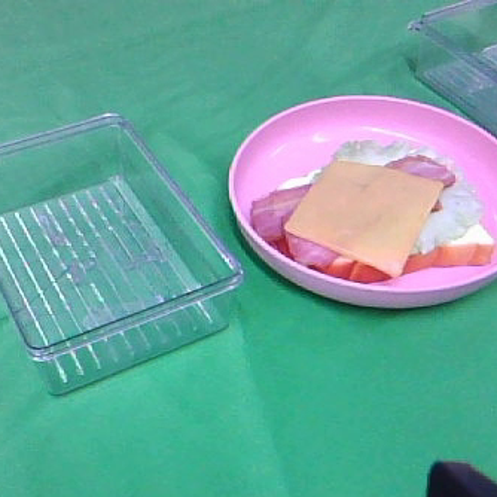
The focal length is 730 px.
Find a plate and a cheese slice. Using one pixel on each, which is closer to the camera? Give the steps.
Plate: pixel (296, 142), depth ≈ 57.3 cm
Cheese slice: pixel (365, 212), depth ≈ 49.3 cm
Compare the depths: 49.3 < 57.3
Closer to the camera: cheese slice
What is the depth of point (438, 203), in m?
0.503
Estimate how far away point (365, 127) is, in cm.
58.0
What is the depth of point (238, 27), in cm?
72.1
